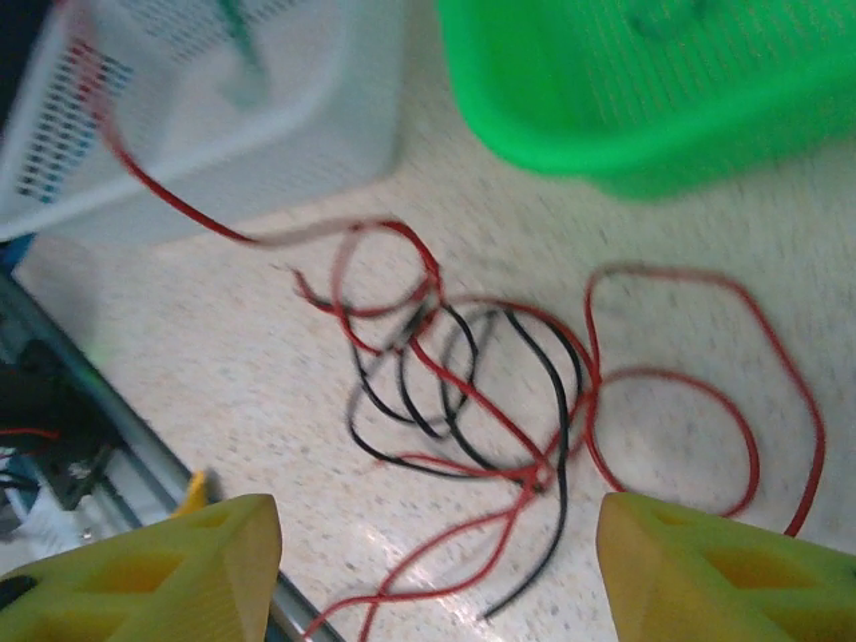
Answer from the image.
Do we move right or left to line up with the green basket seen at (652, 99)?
right
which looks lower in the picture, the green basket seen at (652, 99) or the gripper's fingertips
the gripper's fingertips
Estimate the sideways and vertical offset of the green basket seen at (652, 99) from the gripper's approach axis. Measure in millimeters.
113 mm right / 59 mm up
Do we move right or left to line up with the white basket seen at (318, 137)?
left
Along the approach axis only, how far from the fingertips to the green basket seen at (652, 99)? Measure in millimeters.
around 227 mm
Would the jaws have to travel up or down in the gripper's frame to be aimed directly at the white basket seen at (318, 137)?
up
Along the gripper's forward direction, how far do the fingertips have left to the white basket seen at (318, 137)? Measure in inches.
around 8.9 in
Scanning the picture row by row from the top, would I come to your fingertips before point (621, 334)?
no
